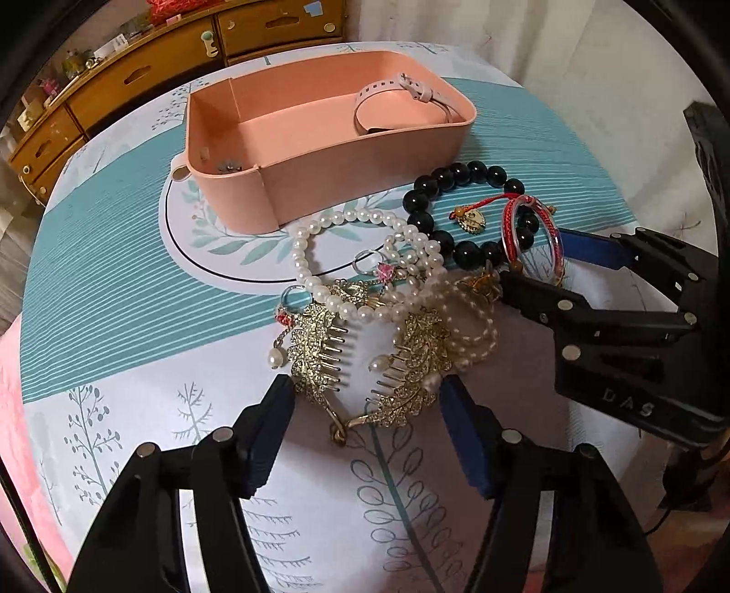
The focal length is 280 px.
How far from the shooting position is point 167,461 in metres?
0.062

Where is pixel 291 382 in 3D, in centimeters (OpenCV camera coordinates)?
(-3.1, 3.2, 11.8)

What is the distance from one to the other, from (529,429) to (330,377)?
110 mm

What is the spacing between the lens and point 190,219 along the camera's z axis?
0.497 ft

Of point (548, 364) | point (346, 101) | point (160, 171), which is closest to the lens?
point (548, 364)

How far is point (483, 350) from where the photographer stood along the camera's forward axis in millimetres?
131

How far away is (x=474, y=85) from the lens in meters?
0.229

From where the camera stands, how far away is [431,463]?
0.116 m

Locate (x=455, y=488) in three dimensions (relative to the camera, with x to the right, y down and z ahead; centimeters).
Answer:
(4.5, 8.8, 11.2)

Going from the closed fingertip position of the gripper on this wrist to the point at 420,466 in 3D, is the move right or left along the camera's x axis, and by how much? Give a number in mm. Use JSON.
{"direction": "right", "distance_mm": 27}

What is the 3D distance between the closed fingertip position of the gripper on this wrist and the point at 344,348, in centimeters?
1.8

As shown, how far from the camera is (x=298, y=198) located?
13.6 cm

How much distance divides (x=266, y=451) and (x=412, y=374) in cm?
7.2

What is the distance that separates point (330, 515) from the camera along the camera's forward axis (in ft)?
0.348

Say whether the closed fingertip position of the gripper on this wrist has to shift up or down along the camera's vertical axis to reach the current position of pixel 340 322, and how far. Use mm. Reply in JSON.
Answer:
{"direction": "up", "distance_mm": 28}

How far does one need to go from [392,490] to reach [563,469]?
0.082 meters

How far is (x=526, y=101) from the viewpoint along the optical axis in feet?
0.768

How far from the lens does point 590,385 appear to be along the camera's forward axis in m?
0.067

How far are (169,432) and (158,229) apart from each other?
0.131m

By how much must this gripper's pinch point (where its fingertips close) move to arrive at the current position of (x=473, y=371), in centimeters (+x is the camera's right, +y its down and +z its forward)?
(5.5, -0.4, 0.1)

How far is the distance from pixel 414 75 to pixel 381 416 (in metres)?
0.242

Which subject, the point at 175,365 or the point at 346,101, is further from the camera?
the point at 346,101

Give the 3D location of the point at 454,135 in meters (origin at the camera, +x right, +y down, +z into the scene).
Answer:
(0.053, -0.101, 0.134)

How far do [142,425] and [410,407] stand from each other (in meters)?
0.147

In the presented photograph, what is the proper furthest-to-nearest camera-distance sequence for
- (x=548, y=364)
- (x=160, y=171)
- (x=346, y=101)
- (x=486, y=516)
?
(x=346, y=101), (x=160, y=171), (x=548, y=364), (x=486, y=516)

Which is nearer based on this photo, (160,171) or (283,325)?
(283,325)

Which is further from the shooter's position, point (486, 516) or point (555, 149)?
point (555, 149)
